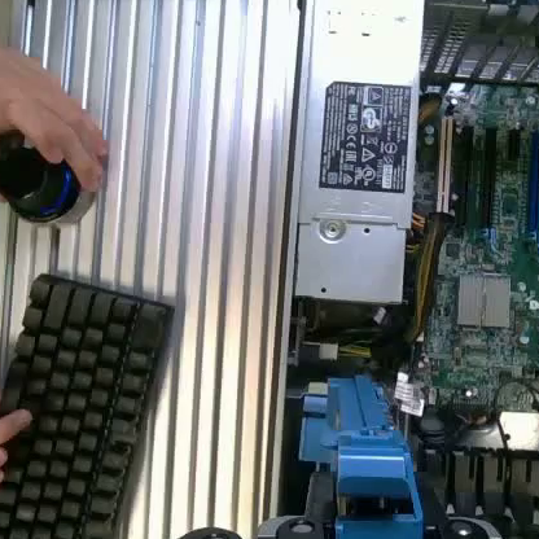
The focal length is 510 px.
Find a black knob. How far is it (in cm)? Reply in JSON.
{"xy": [40, 187], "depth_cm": 42.1}
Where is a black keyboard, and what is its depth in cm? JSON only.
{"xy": [73, 428], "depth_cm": 42.5}
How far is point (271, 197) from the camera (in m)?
0.473
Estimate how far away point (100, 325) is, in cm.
43.2
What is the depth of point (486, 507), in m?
0.357
